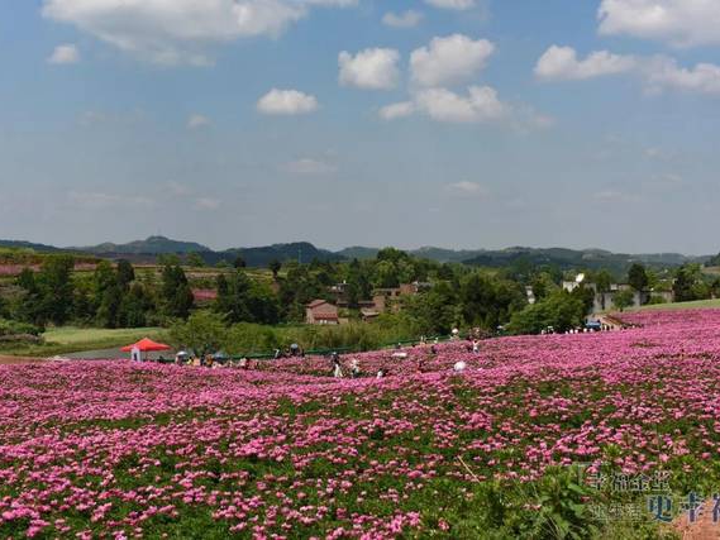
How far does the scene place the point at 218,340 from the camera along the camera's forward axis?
57.8 meters

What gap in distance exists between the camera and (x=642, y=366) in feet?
84.0

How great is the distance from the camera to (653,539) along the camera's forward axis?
883cm

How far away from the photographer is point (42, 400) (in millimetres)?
24967

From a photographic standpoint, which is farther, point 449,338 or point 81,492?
point 449,338

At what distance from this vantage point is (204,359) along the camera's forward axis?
4238 cm

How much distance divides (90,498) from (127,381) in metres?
17.4

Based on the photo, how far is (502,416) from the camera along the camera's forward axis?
1895 cm

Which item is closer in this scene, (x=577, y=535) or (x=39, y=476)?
(x=577, y=535)

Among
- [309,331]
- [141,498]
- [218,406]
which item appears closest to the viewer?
[141,498]

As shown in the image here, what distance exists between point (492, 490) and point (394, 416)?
9441 millimetres

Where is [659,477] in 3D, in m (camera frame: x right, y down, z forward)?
(4.67, 3.23, 10.89)

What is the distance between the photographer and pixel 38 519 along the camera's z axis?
1276cm

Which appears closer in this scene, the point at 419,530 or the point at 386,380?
the point at 419,530

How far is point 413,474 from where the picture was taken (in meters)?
14.5

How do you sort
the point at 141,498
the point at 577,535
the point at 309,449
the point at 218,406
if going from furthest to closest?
the point at 218,406
the point at 309,449
the point at 141,498
the point at 577,535

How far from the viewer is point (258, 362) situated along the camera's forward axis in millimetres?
40420

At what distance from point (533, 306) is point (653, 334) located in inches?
1048

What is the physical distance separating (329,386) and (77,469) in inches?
413

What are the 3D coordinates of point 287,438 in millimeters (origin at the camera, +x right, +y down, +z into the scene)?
(-1776, 4147, 17197)

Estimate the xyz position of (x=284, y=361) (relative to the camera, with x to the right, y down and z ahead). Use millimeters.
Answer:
(-4363, 5246, 40143)

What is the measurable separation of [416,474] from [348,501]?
72.9 inches

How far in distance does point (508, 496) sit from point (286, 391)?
1317 centimetres
